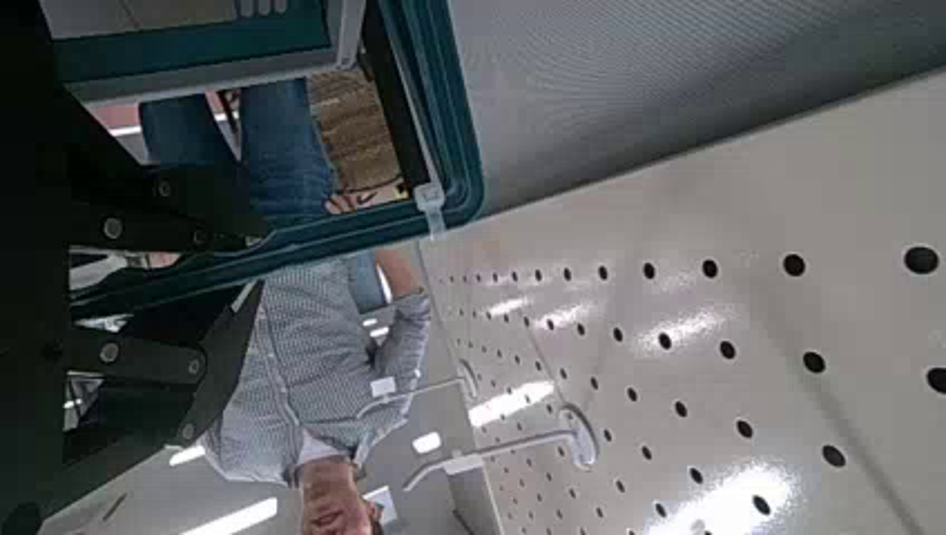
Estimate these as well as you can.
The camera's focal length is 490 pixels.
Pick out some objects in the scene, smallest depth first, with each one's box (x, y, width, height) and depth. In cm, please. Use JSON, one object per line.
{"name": "white perforated metal panel", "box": [424, 76, 522, 459], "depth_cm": 15.4}
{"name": "white pegboard hook", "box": [404, 406, 196, 87], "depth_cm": 27.2}

